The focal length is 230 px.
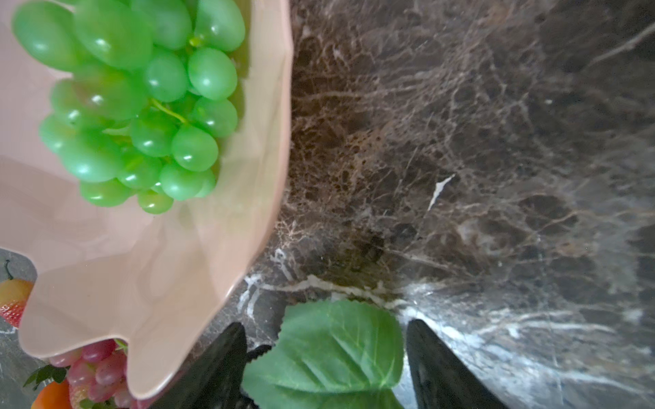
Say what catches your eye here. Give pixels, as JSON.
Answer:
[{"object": "pink fruit bowl", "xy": [245, 212]}]

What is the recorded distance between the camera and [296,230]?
0.136 meters

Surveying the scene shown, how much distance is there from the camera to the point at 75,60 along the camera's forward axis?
75mm

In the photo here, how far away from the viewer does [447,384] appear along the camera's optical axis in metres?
0.064

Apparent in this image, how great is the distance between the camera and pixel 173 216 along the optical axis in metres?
0.152

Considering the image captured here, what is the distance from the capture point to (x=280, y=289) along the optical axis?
146 mm

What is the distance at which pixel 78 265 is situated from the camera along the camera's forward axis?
14.5cm

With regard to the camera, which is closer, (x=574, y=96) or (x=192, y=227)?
(x=574, y=96)

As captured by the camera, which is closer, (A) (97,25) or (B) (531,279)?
(A) (97,25)

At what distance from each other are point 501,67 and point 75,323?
25.0cm

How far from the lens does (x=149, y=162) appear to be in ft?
0.350

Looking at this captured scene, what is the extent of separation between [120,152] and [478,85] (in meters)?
0.153

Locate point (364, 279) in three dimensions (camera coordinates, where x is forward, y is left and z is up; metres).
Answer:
(0.125, -0.020, -0.039)

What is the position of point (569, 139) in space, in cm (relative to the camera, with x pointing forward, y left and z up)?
(8.9, -9.4, 2.3)

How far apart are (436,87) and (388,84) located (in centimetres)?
2.1

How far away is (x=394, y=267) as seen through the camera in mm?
119

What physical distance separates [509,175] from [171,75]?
5.53 inches

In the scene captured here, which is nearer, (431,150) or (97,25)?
(97,25)
